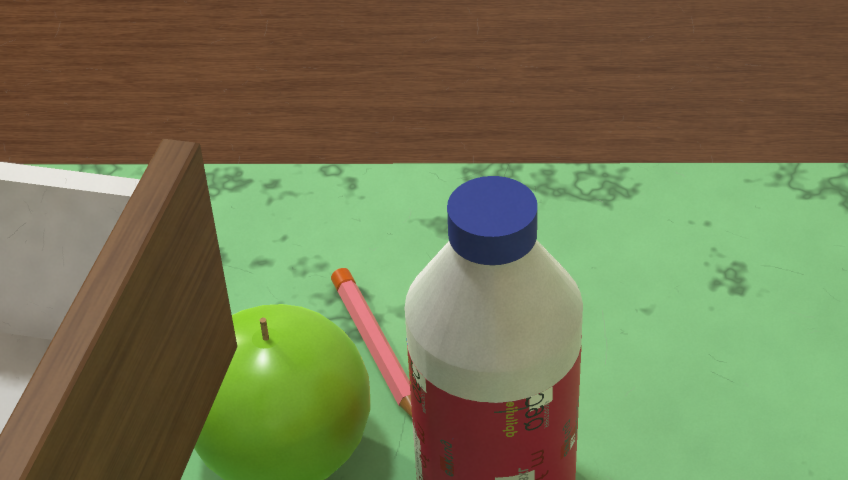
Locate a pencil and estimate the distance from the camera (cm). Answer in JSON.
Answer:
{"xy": [373, 338], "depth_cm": 66.1}

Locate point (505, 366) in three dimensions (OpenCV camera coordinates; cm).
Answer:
(2.8, 4.3, 51.1)

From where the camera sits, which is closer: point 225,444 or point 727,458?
point 225,444

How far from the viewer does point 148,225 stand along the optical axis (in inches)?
16.85

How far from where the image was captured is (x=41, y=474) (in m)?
0.374

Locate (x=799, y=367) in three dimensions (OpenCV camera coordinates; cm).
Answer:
(16.2, 5.5, 65.1)

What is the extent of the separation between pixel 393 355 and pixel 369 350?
0.012 meters

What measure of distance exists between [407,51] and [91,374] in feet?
6.605

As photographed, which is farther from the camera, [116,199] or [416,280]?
[416,280]

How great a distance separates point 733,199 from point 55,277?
0.358 meters

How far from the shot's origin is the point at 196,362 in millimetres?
477

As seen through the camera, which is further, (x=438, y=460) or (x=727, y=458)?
(x=727, y=458)

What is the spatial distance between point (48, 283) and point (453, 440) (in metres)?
0.152

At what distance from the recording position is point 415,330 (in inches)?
20.65

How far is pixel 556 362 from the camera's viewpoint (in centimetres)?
52.0

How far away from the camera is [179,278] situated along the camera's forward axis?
453 millimetres

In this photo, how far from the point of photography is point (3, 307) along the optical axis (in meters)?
0.516

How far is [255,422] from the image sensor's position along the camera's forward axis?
0.567 metres
